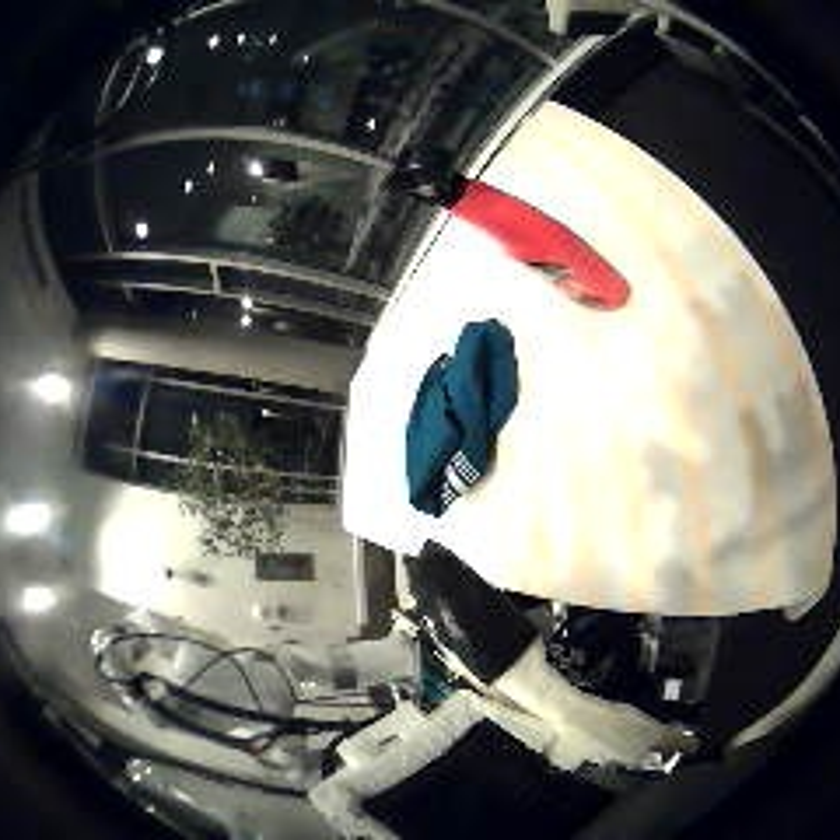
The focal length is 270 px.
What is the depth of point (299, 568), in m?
2.81
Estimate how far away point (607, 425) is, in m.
0.26
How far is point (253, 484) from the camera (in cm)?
219.0
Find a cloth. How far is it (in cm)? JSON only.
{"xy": [467, 393], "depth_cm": 40.0}
